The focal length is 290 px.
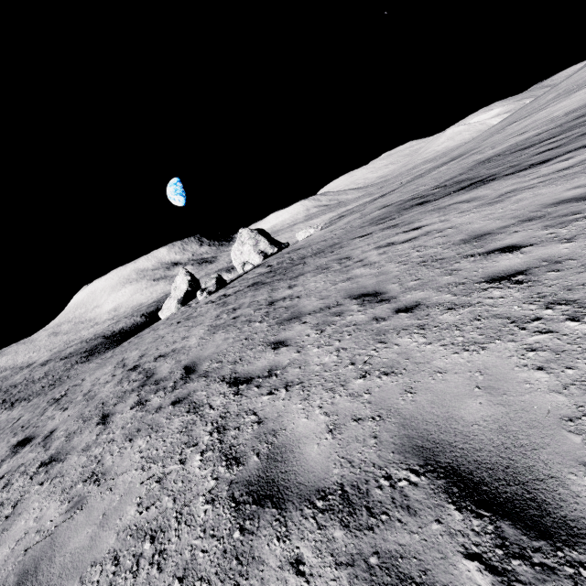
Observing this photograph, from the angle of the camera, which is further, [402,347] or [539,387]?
[402,347]

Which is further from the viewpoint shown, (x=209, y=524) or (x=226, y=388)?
(x=226, y=388)

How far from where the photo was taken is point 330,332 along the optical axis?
16.0ft

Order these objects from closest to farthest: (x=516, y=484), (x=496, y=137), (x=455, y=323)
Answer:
(x=516, y=484) → (x=455, y=323) → (x=496, y=137)

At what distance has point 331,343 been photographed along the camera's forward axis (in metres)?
4.47

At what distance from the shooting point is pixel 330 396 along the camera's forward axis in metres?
3.35

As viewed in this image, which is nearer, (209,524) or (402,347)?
(209,524)

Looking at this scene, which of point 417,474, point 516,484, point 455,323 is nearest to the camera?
point 516,484

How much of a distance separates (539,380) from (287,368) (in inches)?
115

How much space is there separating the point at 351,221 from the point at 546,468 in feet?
67.3

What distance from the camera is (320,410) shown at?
10.6 feet

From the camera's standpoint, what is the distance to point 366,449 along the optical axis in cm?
251

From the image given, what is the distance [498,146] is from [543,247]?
19.2m

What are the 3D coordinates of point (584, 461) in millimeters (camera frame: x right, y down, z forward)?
(1747, 1006, 1755)

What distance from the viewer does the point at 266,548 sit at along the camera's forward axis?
212 centimetres

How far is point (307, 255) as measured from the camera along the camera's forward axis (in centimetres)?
1513

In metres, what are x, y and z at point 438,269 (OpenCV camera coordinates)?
(2.60, -0.42, 5.26)

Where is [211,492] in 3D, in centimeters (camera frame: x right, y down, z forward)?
(-79, 193, 285)

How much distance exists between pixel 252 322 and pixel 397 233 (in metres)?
5.28

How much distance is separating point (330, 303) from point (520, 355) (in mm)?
3781

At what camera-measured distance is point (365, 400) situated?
3041mm

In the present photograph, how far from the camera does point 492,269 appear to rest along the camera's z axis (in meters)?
4.34

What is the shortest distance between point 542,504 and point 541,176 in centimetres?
884
